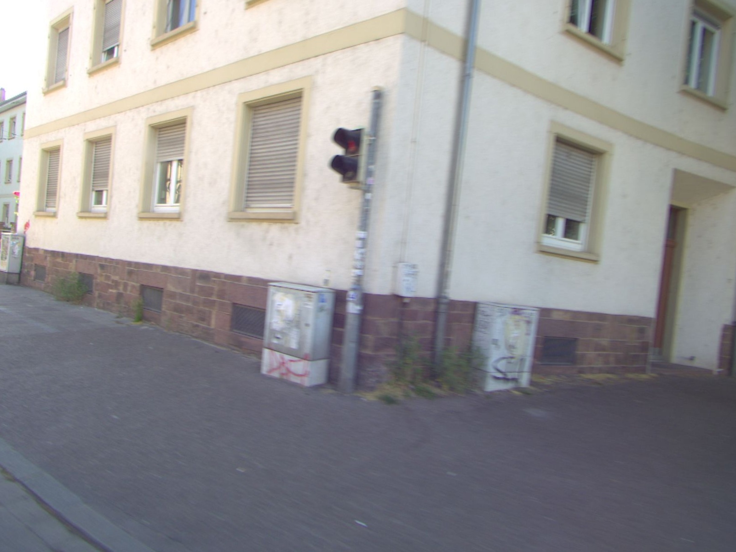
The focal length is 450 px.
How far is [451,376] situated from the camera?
5326mm

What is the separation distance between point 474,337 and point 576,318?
2.14 metres

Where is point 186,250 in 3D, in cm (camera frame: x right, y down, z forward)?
(-298, -39, 731)

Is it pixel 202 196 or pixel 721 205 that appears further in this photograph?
pixel 721 205

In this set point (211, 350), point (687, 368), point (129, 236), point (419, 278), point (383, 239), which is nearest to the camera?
point (383, 239)

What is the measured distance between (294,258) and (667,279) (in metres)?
7.88

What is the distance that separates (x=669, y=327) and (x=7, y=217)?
39217 mm

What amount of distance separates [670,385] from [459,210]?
4.95 metres

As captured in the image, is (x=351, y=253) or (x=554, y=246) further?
(x=554, y=246)

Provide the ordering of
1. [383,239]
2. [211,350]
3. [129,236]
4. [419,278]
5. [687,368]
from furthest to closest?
[687,368] → [129,236] → [211,350] → [419,278] → [383,239]

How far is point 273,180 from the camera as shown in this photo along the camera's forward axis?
20.9 feet

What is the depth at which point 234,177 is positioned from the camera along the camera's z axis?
6.65 meters

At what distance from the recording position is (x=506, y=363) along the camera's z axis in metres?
5.81

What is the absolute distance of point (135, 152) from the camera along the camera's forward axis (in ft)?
27.7

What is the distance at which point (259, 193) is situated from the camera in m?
6.53

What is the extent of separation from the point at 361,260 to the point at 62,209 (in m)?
8.97

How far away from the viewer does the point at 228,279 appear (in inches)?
258

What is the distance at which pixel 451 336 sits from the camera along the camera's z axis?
18.8 ft

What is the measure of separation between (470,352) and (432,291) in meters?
0.98

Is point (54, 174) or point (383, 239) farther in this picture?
point (54, 174)

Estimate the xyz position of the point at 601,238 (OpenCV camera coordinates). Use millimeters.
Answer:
(3642, -566, 7317)

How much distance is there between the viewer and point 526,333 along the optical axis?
596cm

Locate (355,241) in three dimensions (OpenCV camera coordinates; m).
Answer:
(-0.15, -0.38, 5.31)
